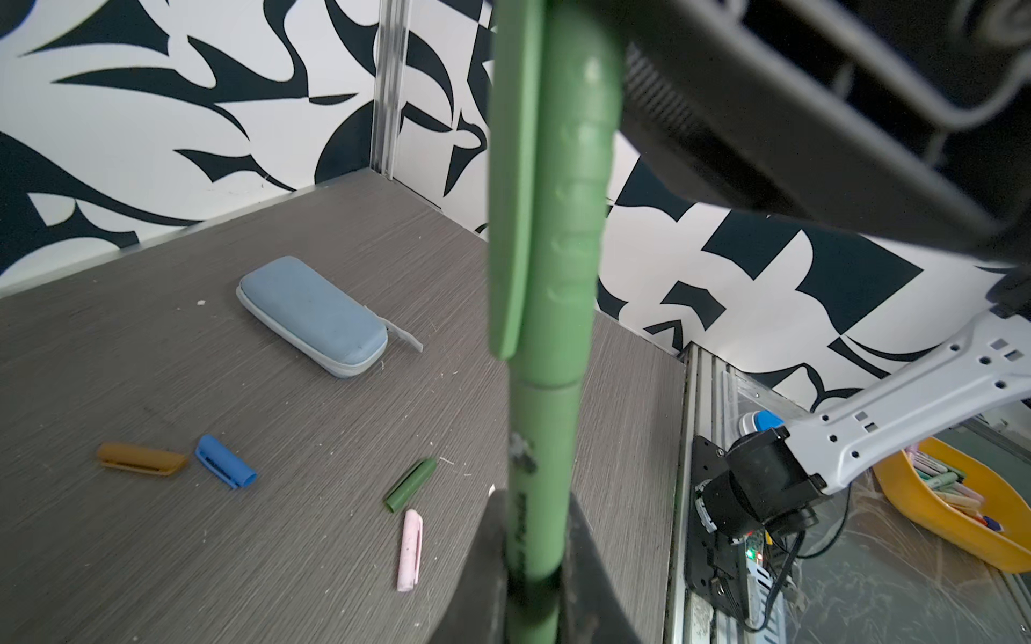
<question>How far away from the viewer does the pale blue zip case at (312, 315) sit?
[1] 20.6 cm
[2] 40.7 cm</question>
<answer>2</answer>
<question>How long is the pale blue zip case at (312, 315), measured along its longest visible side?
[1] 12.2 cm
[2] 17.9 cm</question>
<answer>2</answer>
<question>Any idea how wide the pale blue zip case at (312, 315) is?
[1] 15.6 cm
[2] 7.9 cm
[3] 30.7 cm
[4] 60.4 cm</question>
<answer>2</answer>
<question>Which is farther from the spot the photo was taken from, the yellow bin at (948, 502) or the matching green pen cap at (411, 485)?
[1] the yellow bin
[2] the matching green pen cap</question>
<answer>1</answer>
